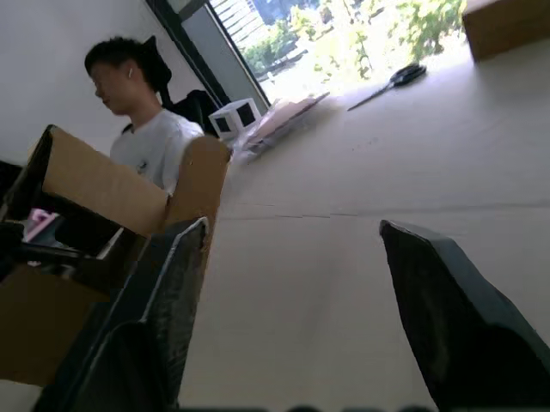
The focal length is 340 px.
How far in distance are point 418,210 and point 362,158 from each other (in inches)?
5.67

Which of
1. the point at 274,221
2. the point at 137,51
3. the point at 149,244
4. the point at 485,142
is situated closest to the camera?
the point at 149,244

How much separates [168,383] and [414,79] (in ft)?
1.81

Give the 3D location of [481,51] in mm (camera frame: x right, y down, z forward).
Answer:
(275, -205, 445)

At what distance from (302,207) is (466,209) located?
18.7 cm

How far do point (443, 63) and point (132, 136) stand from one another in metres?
0.82

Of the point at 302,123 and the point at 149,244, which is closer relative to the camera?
the point at 149,244

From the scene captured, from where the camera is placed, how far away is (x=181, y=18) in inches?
39.15

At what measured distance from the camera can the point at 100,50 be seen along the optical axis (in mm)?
929

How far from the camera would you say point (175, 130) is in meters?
0.91

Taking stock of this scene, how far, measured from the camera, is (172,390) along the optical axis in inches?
2.66

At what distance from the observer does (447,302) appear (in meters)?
0.07

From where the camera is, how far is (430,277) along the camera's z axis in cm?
7.3

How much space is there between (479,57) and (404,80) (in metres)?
0.10

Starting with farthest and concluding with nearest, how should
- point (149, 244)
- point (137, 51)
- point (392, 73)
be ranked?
point (137, 51) → point (392, 73) → point (149, 244)

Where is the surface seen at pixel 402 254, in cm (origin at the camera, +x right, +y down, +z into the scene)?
(3.3, 1.3, 8.9)

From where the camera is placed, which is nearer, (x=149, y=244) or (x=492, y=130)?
(x=149, y=244)

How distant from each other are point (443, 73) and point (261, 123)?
0.32 meters

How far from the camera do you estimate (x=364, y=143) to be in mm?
437

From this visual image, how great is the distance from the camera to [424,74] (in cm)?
50.6

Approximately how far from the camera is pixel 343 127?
20.24 inches

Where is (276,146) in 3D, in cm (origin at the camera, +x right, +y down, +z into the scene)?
(0.1, -10.6, 61.1)

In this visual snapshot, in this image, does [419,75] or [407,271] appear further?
[419,75]
